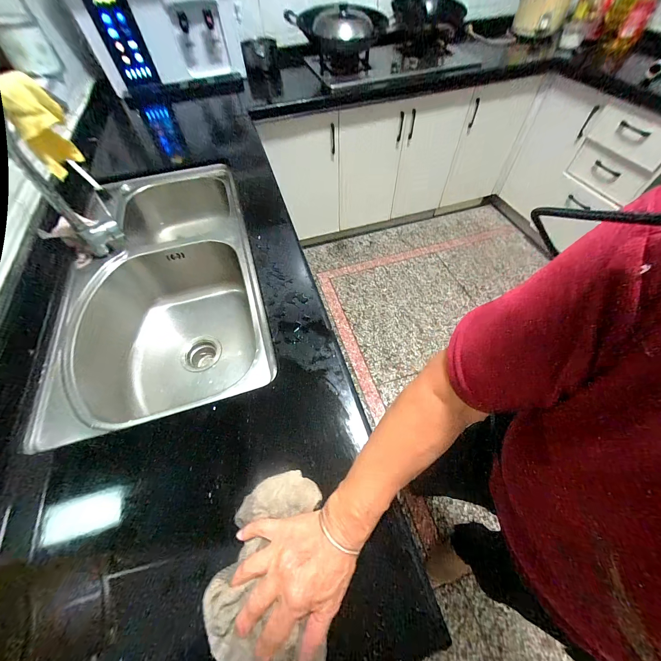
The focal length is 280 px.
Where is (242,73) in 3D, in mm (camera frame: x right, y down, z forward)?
(-392, -1147, 1263)

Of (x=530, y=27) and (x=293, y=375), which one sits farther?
(x=530, y=27)

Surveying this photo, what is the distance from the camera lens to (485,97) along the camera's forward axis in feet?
4.405

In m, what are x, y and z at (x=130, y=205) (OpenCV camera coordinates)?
(-0.618, -0.386, 0.877)

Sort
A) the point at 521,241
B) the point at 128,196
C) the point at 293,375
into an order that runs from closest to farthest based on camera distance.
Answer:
the point at 293,375
the point at 128,196
the point at 521,241

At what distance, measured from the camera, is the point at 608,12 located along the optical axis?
1.234m

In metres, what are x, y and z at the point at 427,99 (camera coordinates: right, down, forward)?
(0.441, -1.048, 1.284)

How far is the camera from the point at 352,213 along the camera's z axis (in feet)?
5.620

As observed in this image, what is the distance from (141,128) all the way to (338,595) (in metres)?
1.698

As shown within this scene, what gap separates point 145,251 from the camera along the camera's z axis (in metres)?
0.740

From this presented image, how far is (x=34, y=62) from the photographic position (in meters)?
0.864

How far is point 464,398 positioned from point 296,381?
0.288 meters

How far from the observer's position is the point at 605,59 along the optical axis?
1.365 metres

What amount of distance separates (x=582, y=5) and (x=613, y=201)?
0.882m

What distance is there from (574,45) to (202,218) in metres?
1.809

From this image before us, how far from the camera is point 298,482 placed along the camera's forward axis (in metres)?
0.375

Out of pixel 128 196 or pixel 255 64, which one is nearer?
pixel 128 196

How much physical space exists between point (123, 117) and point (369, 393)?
1.563 m

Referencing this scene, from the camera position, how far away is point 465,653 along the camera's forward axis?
0.822 metres

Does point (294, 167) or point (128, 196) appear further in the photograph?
point (294, 167)

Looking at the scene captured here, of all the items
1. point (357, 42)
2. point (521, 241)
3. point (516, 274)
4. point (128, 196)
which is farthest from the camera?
point (521, 241)

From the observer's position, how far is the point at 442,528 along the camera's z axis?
99.6 centimetres

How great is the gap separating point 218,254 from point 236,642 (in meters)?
0.752
